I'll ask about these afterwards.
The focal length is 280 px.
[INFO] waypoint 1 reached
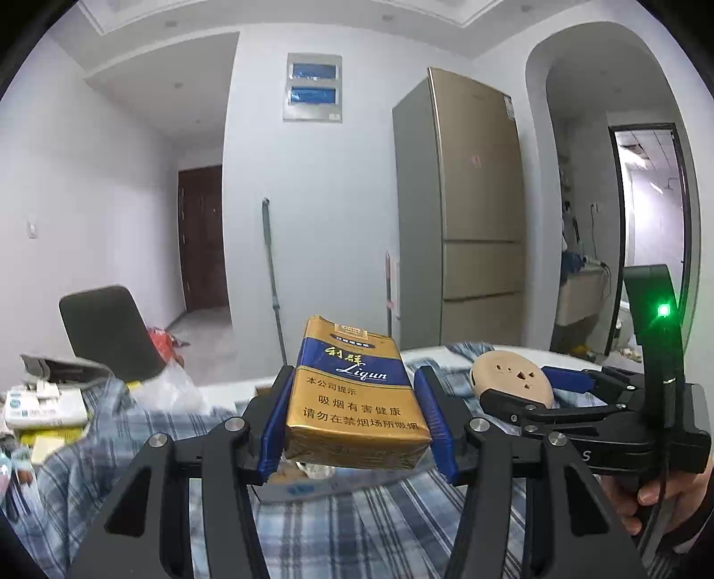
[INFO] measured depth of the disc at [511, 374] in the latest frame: 194 mm.
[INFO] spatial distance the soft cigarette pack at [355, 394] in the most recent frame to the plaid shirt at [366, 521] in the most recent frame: 196 mm.
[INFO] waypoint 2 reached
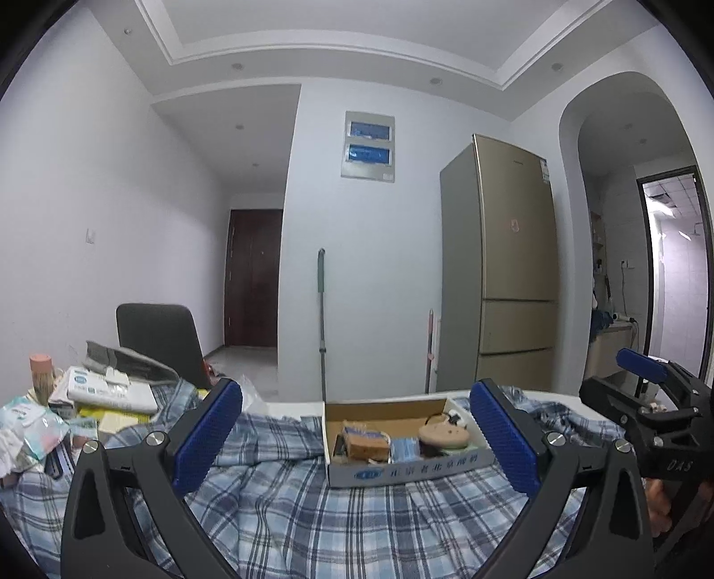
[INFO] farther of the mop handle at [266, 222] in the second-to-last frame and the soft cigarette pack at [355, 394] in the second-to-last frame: The mop handle.
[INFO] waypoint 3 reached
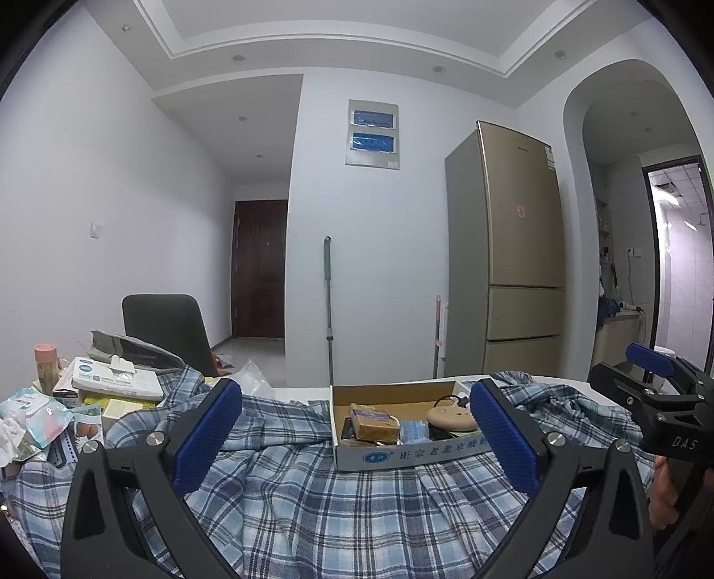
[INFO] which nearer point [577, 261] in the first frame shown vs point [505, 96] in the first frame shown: Point [505, 96] in the first frame shown.
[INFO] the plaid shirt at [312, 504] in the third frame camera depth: 223 mm.
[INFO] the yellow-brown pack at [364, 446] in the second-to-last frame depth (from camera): 305 mm.
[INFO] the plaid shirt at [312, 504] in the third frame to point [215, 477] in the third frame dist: 108 mm.
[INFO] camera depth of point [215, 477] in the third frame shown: 217 mm.
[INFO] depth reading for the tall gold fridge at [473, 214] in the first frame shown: 1056 mm.
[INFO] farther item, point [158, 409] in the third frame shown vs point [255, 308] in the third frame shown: Point [255, 308] in the third frame shown.
